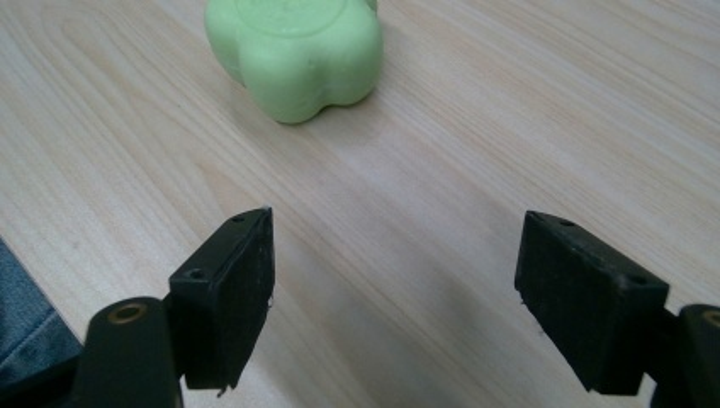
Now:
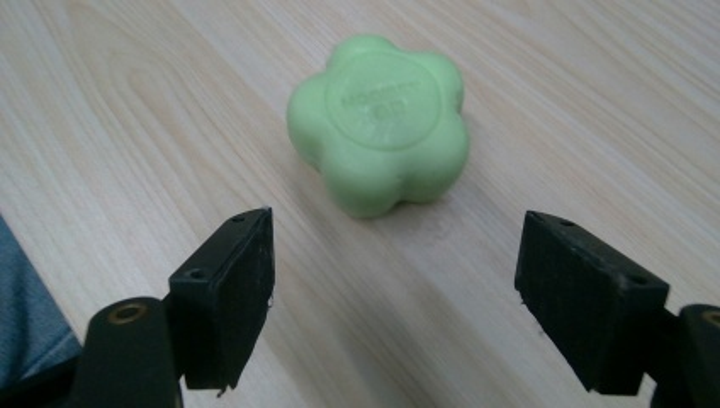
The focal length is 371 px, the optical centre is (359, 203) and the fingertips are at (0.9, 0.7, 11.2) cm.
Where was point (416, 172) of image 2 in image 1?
[328, 56]
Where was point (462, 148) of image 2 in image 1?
[371, 30]
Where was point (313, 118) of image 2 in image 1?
[225, 19]
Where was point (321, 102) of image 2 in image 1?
[231, 3]
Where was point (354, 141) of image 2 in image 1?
[263, 33]
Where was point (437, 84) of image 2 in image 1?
out of view
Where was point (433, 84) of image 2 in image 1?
out of view
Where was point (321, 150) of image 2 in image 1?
[237, 50]
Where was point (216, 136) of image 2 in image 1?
[151, 71]
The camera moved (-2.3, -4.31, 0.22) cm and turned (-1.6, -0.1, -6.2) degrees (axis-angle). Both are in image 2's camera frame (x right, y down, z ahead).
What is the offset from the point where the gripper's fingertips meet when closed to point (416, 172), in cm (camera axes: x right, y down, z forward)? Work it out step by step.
Match in image 1: (328, 56)
Lens distortion: small
Without the rotation = (328, 56) rotated by (1.6, 0.1, 6.2) degrees = (345, 41)
Shift in y = 41 - 172 = -131 px
Pixels from centre = 41 - 203 = -162 px
Depth = (focal length · move down - pixels from centre · move ahead) / shift = (371 · (-4.31) - (-162) · 0.22) / (-131) = (-1599.01 - (-35.64)) / (-131) = -1563.37 / (-131) = 11.9 cm
Right of the camera = (x - centre x) · depth / focal length = (416 - 359) · 11.9 / 371 = 1.8 cm
Down from the camera = (y - centre y) · depth / focal length = (172 - 203) · 11.9 / 371 = -1.0 cm
From the fingertips = (right, down, depth) - fingertips = (1.8, -1.0, 11.9) - (0.9, 0.7, 11.2) = (0.9, -1.7, 0.7) cm
Between the fingers? maybe
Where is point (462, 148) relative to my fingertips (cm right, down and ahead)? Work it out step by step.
Match in image 1: (371, 30)
Lens distortion: small
Without the rotation = (371, 30) rotated by (1.6, 0.1, 6.2) degrees = (391, 20)
Shift in y = 20 - 148 = -128 px
Pixels from centre = 20 - 203 = -183 px
Depth = (focal length · move down - pixels from centre · move ahead) / shift = (371 · (-4.31) - (-183) · 0.22) / (-128) = (-1599.01 - (-40.26)) / (-128) = -1558.75 / (-128) = 12.2 cm
Right of the camera = (x - centre x) · depth / focal length = (462 - 359) · 12.2 / 371 = 3.4 cm
Down from the camera = (y - centre y) · depth / focal length = (148 - 203) · 12.2 / 371 = -1.8 cm
From the fingertips = (right, down, depth) - fingertips = (3.4, -1.8, 12.2) - (0.9, 0.7, 11.2) = (2.5, -2.5, 1.0) cm
Between the fingers? no
